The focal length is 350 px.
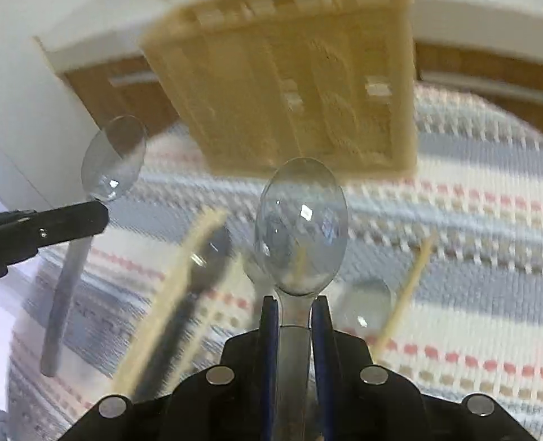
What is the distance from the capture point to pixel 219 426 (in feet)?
0.215

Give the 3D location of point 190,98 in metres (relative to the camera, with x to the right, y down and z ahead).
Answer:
(-0.061, -0.091, 0.244)

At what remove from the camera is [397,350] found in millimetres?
187

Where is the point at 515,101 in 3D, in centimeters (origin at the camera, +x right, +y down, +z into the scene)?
(24.9, -12.6, 27.8)

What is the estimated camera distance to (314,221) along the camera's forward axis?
0.473 ft

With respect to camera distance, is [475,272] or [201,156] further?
[201,156]

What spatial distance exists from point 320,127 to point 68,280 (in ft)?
0.625

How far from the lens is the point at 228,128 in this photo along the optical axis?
0.260m

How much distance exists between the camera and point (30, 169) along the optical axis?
0.535m

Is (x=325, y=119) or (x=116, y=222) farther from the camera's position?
(x=116, y=222)

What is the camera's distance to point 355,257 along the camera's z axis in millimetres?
231

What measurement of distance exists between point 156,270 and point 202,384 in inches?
8.61

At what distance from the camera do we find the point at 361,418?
0.064 m

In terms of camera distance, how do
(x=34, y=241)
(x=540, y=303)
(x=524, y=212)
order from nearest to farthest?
(x=34, y=241) < (x=540, y=303) < (x=524, y=212)

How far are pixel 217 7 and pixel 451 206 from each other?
0.776ft

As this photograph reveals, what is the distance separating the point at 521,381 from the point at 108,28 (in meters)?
0.608

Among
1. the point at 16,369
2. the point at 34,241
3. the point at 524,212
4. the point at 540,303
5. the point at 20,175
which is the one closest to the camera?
the point at 34,241

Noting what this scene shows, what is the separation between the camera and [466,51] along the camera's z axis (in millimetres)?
263

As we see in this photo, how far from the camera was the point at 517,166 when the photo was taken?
0.751 ft

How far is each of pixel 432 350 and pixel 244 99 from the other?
0.202m

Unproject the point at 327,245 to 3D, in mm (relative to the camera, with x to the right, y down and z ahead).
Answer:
(23, 10, 141)

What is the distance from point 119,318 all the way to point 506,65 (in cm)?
41.9

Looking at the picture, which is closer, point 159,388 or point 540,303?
point 540,303
